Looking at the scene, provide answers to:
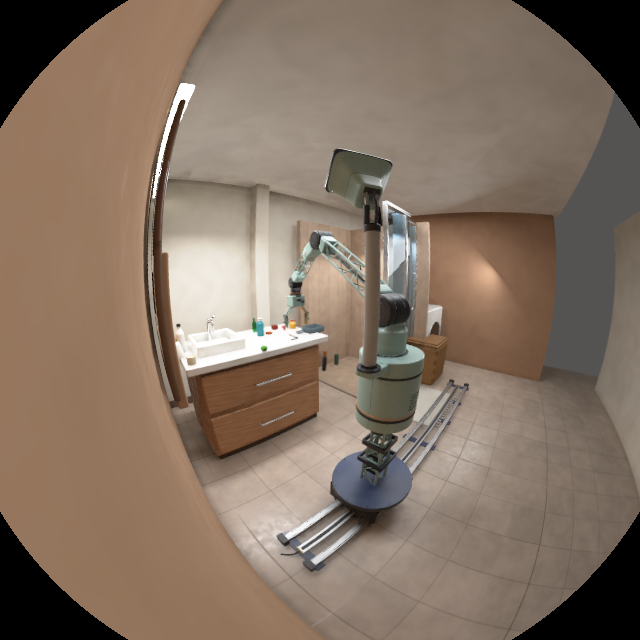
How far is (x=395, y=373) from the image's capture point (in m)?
0.807

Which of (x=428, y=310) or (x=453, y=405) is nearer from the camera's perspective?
(x=453, y=405)

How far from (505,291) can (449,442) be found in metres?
2.481

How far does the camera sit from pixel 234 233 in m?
2.362

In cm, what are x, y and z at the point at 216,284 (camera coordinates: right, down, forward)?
(-116.4, -39.9, 232.6)

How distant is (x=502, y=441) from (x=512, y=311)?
210.2 cm

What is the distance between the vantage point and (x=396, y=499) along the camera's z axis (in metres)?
0.905

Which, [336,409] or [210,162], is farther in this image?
[336,409]

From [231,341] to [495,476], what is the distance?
7.562 feet

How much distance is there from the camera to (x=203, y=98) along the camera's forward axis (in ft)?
2.400

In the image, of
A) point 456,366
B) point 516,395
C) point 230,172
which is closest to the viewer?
point 230,172

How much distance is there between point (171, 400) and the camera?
2.076m

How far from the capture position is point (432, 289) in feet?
11.628

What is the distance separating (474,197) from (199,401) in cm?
371.8

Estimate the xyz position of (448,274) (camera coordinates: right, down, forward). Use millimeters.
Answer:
(2146, -760, 3283)

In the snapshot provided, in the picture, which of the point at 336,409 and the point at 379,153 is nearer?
the point at 379,153

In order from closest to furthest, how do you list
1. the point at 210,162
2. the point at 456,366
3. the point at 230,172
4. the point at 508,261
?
1. the point at 210,162
2. the point at 230,172
3. the point at 508,261
4. the point at 456,366

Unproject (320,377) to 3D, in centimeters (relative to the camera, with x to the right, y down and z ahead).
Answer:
(0.7, 79.1, 302.7)

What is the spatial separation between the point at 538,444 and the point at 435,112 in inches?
113.43

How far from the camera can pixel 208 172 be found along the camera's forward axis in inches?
69.81

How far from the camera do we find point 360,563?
0.672m

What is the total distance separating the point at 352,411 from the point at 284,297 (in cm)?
169.5

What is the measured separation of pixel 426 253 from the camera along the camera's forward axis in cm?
259.4
